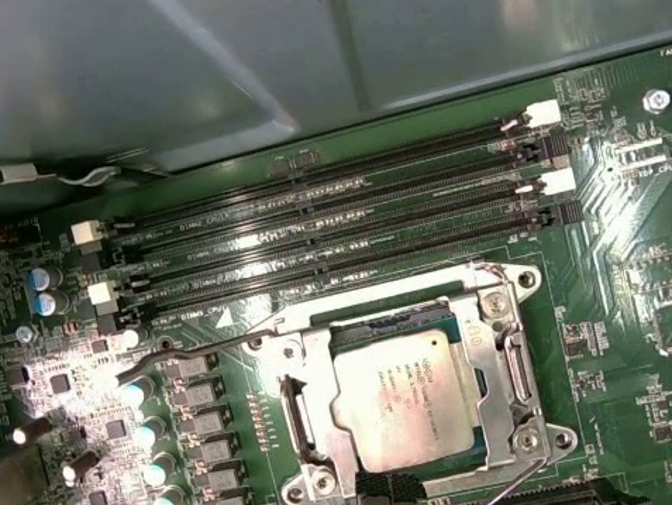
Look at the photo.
> Estimate the distance from the camera to the cpu cover at 516,366. I need it in centimeters. Format: JSON
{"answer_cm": 17.8}
> Along the viewing direction, how far away is pixel 186,296? I need it in centimeters. Format: JSON
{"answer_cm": 19.4}
> So how far away from us is pixel 197,313 in this picture? I need it in centimeters. Format: JSON
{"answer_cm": 19.5}
> What is the distance between the camera and pixel 240,192? I need it in centimeters. Format: JSON
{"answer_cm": 19.0}
> How far does the camera sit from pixel 120,453? I need it in centimeters. Format: JSON
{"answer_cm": 20.2}
> What is the direct line distance between pixel 485,404 and the cpu cover at 516,366? I need it in centimeters. Format: JSON
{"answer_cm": 1.6}
> How far would I have to move to get from pixel 120,453 to pixel 197,313 in a straight line? I need it in centimeters. Format: JSON
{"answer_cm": 6.0}
> Range to pixel 183,184? I need it in centimeters. Format: JSON
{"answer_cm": 19.3}
